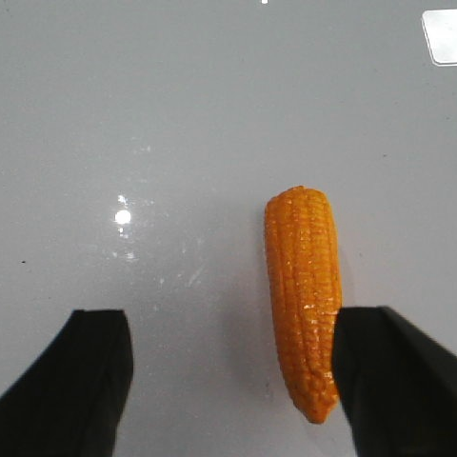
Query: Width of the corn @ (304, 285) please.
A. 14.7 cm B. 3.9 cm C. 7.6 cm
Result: B.
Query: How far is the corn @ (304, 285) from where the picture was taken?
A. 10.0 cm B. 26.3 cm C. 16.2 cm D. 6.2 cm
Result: B.
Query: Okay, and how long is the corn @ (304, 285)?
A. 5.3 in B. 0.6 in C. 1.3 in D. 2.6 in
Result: A.
